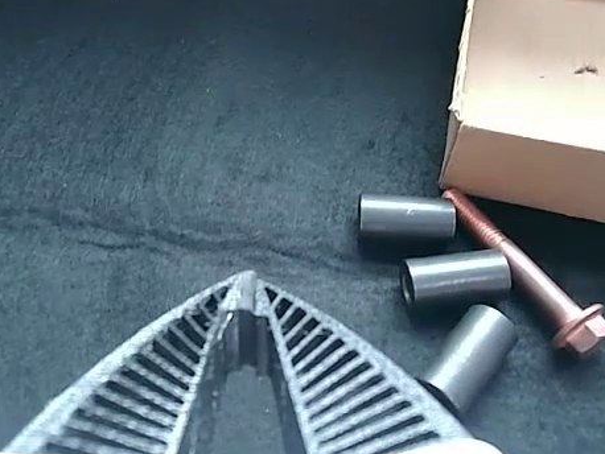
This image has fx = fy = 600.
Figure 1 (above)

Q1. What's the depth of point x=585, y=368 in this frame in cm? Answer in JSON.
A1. {"result_cm": 19.4}

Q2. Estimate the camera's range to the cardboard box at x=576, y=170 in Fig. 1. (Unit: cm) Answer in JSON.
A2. {"result_cm": 20.5}

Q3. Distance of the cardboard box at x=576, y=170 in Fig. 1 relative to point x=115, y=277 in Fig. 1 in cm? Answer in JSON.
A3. {"result_cm": 16.1}

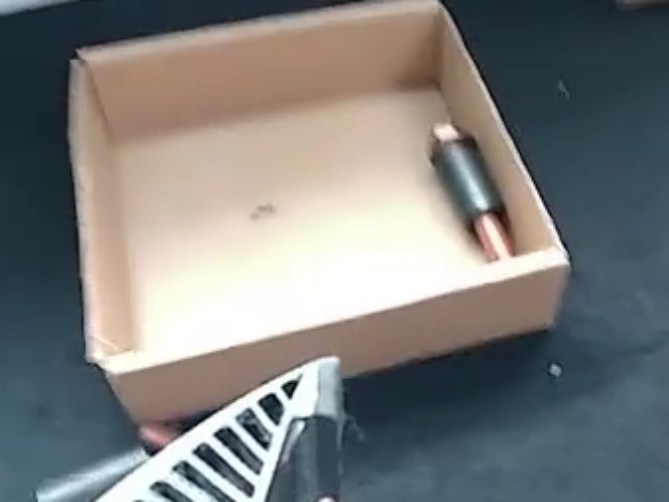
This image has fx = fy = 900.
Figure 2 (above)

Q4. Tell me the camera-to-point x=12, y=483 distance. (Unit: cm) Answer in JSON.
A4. {"result_cm": 29.3}

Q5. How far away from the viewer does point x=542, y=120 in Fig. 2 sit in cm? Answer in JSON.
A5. {"result_cm": 38.8}

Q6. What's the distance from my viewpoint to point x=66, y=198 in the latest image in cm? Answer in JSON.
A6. {"result_cm": 36.8}

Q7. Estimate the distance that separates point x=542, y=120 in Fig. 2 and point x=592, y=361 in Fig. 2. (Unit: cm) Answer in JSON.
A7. {"result_cm": 12.3}

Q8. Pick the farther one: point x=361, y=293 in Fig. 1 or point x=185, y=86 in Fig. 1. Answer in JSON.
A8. {"result": "point x=185, y=86 in Fig. 1"}

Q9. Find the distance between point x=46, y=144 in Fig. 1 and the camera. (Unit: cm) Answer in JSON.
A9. {"result_cm": 23.3}

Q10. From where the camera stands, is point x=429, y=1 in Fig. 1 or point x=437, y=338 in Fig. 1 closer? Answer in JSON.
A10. {"result": "point x=437, y=338 in Fig. 1"}

